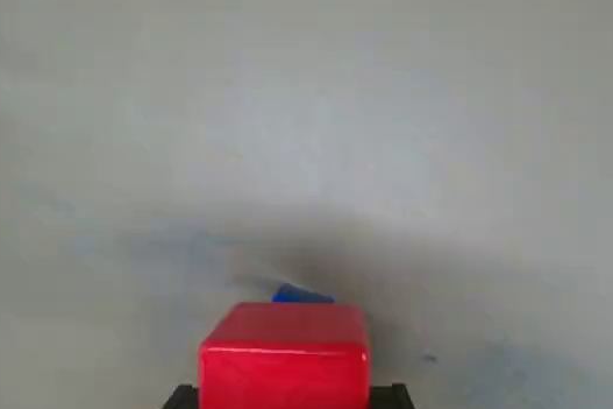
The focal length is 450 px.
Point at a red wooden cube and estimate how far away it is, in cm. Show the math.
Pixel: (284, 401)
Endpoints: (198, 391), (369, 396)
Apparent span = sqrt((369 - 198)^2 + (396 - 391)^2) = 171 px
Real span: about 4.5 cm
Distance = focal length * real span / apparent span = 450 * 4.5 / 171 = 11.8 cm
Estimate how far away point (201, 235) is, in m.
0.254
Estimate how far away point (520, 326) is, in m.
0.255
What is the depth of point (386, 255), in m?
0.252
